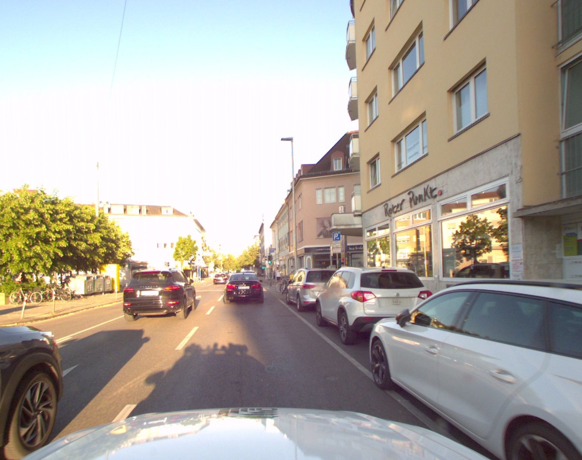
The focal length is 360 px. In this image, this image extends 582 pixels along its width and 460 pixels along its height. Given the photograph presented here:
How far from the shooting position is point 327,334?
8562 mm

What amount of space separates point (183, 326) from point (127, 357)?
3.76 metres

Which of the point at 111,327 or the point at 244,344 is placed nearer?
the point at 244,344

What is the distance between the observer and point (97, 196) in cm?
2877

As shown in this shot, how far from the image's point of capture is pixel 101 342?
7380 mm

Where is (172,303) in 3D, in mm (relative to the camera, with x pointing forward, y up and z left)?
(10386, -2175, 3601)

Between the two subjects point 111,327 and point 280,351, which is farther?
point 111,327

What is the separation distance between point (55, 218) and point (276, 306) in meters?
16.5

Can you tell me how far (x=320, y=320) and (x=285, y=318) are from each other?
185 centimetres

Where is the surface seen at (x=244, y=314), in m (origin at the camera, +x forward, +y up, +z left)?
(12.37, -2.95, 1.67)

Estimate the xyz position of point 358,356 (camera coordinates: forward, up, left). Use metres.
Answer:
(6.46, -2.23, -1.16)

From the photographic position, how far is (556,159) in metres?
9.46

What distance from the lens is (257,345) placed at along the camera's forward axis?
284 inches

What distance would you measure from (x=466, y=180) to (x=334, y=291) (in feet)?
18.7

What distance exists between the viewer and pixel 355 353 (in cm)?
666

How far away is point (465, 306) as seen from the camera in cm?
328

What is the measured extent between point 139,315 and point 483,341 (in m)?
9.96

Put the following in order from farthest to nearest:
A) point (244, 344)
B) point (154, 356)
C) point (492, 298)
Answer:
point (244, 344) > point (154, 356) > point (492, 298)

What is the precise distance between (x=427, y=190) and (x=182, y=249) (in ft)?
152

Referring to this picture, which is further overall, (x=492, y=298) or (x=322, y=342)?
(x=322, y=342)

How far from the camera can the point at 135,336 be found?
8.08m

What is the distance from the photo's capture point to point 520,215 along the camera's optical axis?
9188mm

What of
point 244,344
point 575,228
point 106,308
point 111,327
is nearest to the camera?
point 244,344
